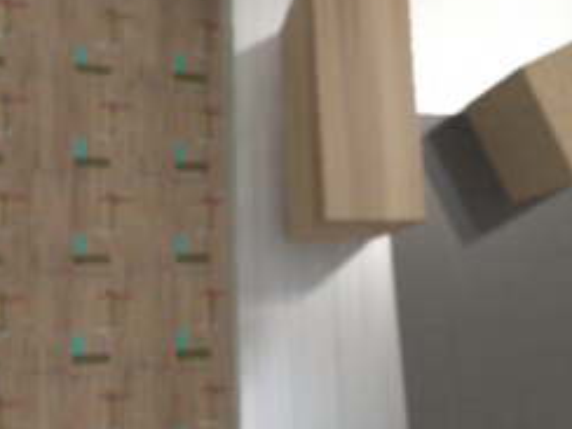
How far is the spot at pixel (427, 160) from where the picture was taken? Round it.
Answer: ~22 cm.
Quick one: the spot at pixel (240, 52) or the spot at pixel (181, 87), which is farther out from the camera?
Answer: The spot at pixel (181, 87).
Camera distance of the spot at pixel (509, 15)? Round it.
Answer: ~25 cm.
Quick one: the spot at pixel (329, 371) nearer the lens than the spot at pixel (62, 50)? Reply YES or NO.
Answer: YES.
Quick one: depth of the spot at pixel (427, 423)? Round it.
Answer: ~20 cm.
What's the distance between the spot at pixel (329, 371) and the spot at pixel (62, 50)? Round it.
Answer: ~98 cm.
